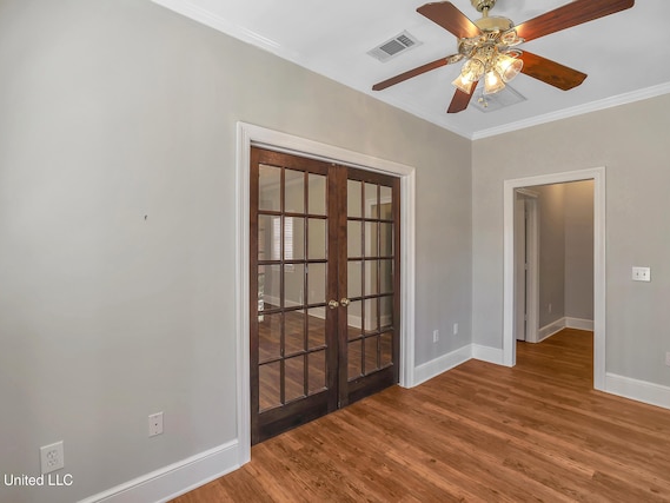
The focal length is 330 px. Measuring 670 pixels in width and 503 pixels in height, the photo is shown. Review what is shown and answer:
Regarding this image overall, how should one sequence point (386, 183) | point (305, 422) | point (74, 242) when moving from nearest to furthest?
point (74, 242), point (305, 422), point (386, 183)

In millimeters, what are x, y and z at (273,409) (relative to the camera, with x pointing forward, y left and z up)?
(2366, 435, -1131)

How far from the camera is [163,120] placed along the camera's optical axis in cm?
184

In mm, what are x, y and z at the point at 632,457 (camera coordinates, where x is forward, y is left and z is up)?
(2076, -1956, -1350)

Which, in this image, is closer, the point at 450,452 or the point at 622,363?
the point at 450,452

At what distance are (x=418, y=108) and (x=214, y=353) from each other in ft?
9.36

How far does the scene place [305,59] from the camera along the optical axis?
2371mm

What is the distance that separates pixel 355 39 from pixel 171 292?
196 centimetres

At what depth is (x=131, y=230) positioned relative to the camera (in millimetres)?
1739

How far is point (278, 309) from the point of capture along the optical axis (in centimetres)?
235

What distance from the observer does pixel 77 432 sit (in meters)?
1.61

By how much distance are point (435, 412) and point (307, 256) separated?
66.5 inches

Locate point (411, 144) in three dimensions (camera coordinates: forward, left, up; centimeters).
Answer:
(324, -77, 107)

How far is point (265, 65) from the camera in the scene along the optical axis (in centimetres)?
221

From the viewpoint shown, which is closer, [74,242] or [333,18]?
[74,242]

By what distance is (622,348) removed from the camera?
9.69 ft

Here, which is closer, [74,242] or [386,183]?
[74,242]

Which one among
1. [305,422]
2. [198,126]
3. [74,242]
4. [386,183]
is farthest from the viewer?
[386,183]

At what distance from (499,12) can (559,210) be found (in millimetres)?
4422

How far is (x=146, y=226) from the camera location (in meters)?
1.78

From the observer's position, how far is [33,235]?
1.50 meters

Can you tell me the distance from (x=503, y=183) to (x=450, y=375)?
2263 millimetres

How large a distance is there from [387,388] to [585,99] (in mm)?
3323
